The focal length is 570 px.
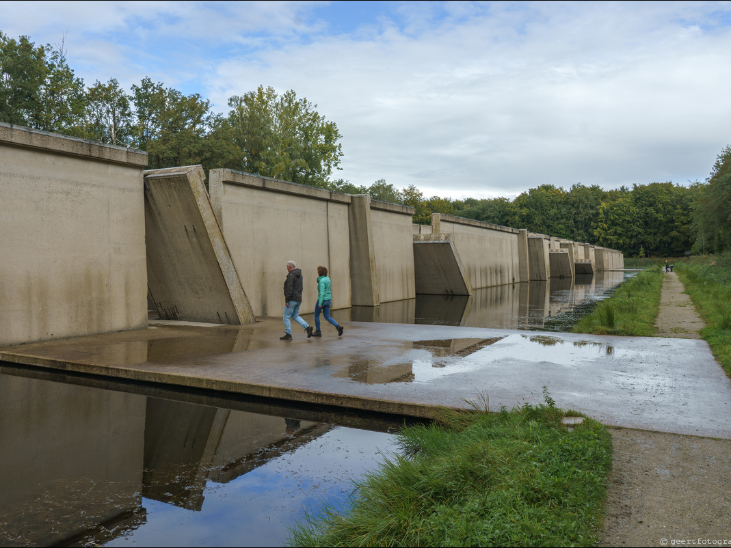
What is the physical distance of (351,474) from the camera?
4.64 m

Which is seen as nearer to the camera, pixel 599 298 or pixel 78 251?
pixel 78 251

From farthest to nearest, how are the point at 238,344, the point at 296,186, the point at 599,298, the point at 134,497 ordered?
the point at 599,298
the point at 296,186
the point at 238,344
the point at 134,497

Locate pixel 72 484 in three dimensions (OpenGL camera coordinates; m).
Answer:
(-2.26, -1.62, -4.38)

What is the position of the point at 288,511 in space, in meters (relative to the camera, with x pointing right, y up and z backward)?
(-0.54, -1.67, -4.01)

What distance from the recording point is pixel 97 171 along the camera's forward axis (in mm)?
11294

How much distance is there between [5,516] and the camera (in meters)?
3.83

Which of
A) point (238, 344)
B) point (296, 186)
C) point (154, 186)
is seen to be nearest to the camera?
point (238, 344)

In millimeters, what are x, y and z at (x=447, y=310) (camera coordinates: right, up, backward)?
(2818, -1256, -19548)

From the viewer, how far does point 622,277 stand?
51.3m

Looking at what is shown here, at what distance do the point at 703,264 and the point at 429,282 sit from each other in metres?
41.0

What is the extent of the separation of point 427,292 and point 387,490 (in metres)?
23.6

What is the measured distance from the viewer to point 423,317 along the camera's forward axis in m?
17.1

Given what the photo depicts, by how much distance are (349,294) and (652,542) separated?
1722cm

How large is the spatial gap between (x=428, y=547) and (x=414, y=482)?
0.76m

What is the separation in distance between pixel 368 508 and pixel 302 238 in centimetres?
1402

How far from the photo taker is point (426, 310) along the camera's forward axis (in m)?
19.5

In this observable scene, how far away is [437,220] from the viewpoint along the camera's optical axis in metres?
26.8

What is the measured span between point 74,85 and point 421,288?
31.0m

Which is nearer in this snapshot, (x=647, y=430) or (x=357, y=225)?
(x=647, y=430)

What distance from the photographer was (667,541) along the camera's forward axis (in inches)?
125

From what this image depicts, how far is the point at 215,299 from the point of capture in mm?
12959

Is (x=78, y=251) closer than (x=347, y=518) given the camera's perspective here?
No
